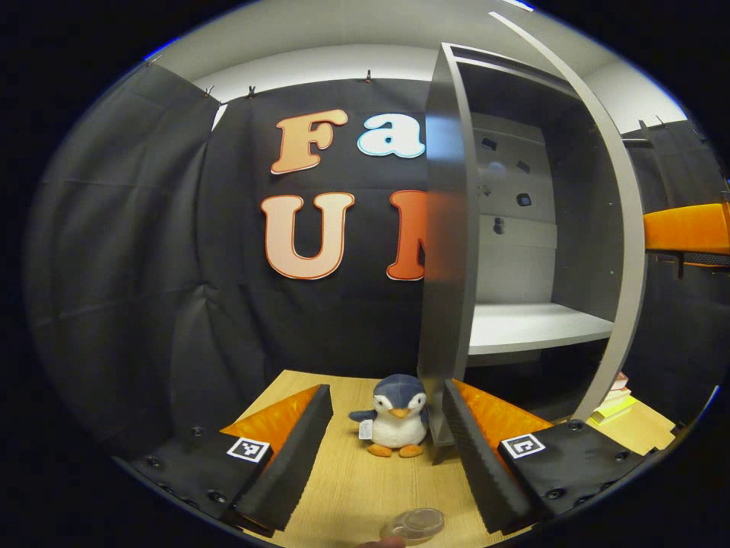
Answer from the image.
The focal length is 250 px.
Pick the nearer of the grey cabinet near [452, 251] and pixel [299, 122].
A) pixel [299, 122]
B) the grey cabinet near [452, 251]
B) the grey cabinet near [452, 251]
